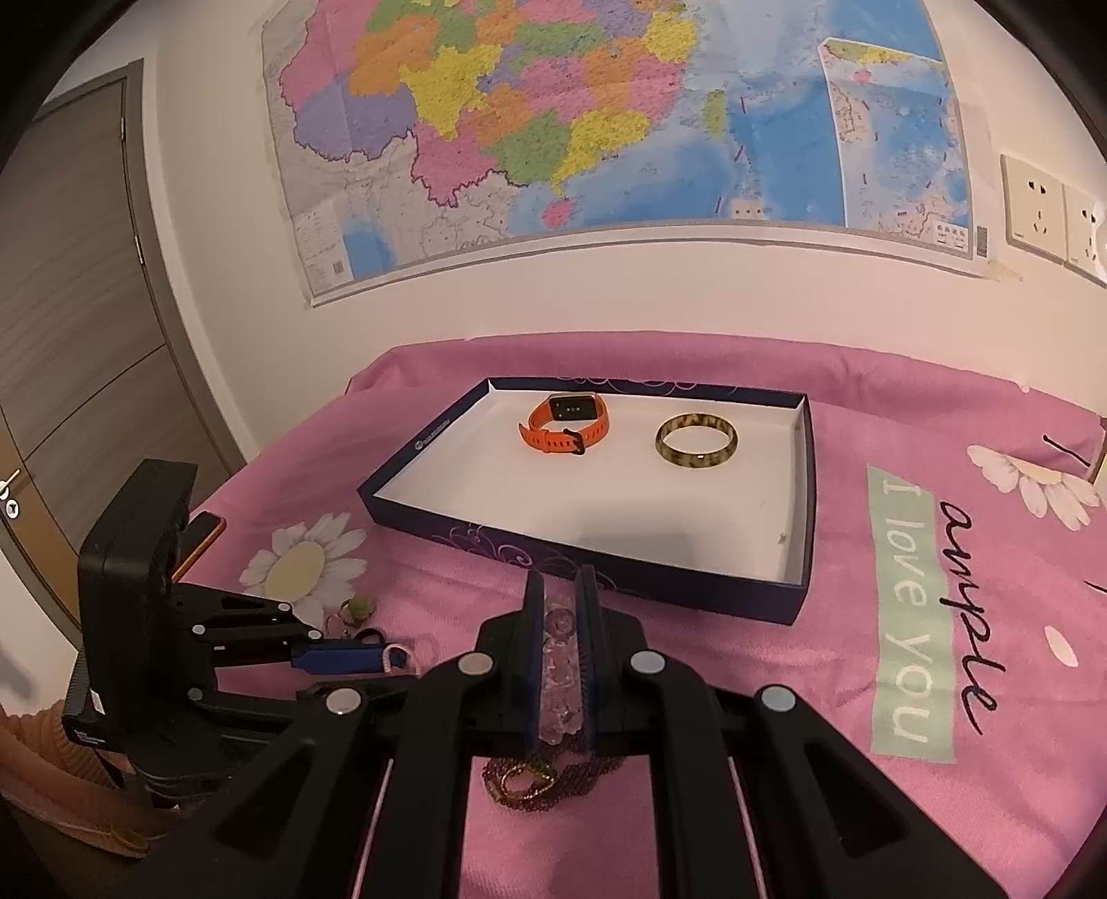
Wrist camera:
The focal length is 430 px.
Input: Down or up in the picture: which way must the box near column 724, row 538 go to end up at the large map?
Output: up
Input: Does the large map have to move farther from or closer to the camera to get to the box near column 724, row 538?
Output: closer
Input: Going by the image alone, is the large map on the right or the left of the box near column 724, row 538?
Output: left
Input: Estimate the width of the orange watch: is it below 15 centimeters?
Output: Yep.
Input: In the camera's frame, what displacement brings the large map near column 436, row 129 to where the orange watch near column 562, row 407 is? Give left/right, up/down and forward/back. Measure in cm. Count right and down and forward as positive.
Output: (14.2, 33.7, 1.5)
